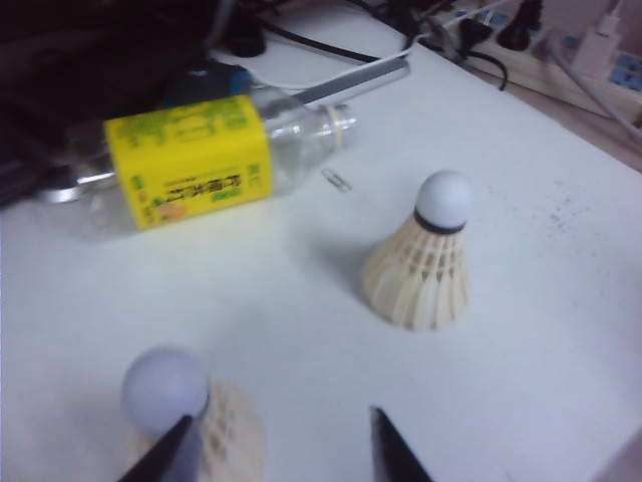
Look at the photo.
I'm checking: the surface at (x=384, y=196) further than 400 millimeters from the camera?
no
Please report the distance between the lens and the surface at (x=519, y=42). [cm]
The depth is 51 centimeters.
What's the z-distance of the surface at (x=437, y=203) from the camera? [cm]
That's 21 centimeters.
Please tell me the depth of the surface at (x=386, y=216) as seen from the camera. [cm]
I'd estimate 30 centimeters.
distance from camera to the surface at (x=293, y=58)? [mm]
About 424 millimeters.
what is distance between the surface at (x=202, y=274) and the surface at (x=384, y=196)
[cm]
About 13 centimeters.
